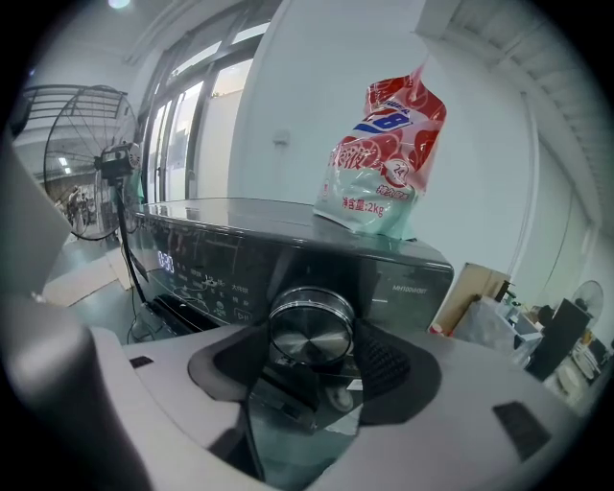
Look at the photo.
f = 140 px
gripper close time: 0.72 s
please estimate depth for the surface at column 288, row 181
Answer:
33.5 inches
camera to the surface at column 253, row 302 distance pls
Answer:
4.3 inches
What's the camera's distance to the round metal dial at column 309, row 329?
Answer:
3.5 inches
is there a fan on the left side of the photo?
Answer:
yes, a big one
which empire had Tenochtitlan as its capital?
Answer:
the Aztec Empire
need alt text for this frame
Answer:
Fisheye wrist-cam view of a gripper at the shiny knob of a black appliance in a white-walled workspace.
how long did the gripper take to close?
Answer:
The gripper took 0.72 s to close.
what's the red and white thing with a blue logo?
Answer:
a 2kg refill pouch
